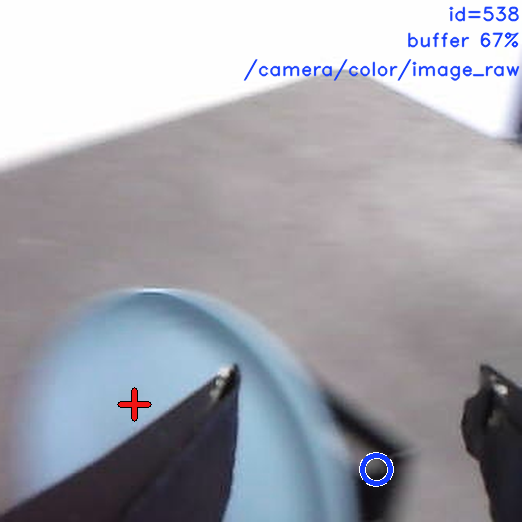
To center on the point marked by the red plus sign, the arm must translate left.
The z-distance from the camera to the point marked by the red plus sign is 381 mm.
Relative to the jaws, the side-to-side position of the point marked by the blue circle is 11 mm right.
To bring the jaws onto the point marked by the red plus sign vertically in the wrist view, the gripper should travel 140 mm down.
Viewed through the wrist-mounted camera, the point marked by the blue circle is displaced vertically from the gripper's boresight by 200 mm down.
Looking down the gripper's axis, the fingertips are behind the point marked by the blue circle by 236 mm.
